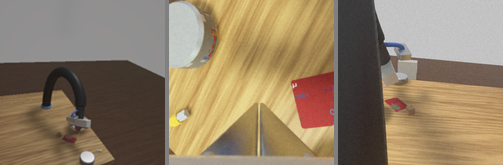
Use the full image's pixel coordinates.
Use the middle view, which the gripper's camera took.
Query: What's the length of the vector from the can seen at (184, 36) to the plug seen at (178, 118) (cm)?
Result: 11.5 centimetres.
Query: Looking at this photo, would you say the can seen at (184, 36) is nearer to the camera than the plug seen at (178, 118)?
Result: Yes.
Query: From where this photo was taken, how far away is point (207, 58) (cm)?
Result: 20.0 centimetres.
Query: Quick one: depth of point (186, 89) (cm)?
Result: 22.9 centimetres.
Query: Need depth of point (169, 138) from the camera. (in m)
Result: 0.247 metres.
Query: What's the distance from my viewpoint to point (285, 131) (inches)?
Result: 3.2 inches.
